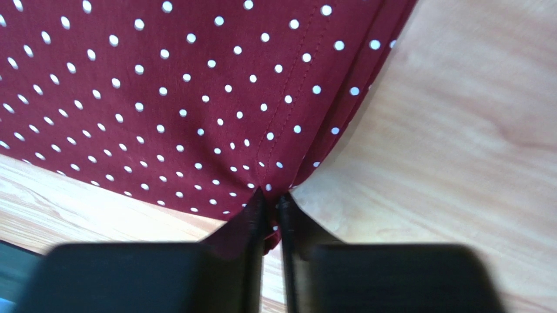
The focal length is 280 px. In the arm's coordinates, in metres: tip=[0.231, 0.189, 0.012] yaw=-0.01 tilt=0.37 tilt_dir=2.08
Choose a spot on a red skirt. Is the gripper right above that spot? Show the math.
Red skirt: pixel (183, 84)
Going straight down, the gripper lands at: (273, 186)
Gap right in the picture ≈ -0.040 m
Gap up in the picture ≈ 0.055 m
Picture right, in the arm's axes = (cos(yaw), sin(yaw)) = (cos(-0.01), sin(-0.01)) = (1.000, -0.010)
Picture up, in the arm's axes = (-sin(yaw), cos(yaw)) = (0.010, 1.000)
Move = gap right · picture right + gap up · picture up = -0.040 · (1.000, -0.010) + 0.055 · (0.010, 1.000) = (-0.039, 0.055) m
Target = tip + move = (0.231, 0.189) + (-0.039, 0.055) = (0.192, 0.244) m
Distance to move = √((-0.039)² + 0.055²) = 0.067 m
Lined up (within 0.02 m)? 0.067 ≥ 0.02, so no
